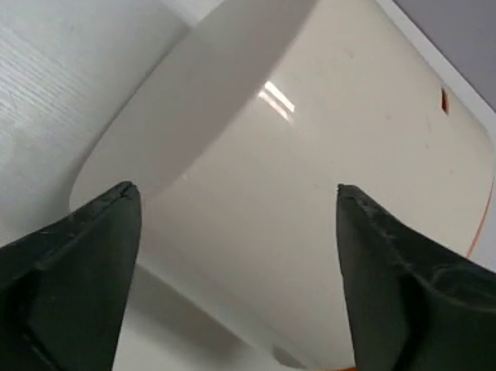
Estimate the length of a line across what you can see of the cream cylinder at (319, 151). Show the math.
True size: about 19.7 cm
Opposite edges: (178, 288), (419, 55)
Apparent size = sqrt((419 - 178)^2 + (288 - 55)^2) = 335 px
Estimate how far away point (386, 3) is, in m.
0.634
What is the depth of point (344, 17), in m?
0.268
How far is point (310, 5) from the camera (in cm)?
25.9
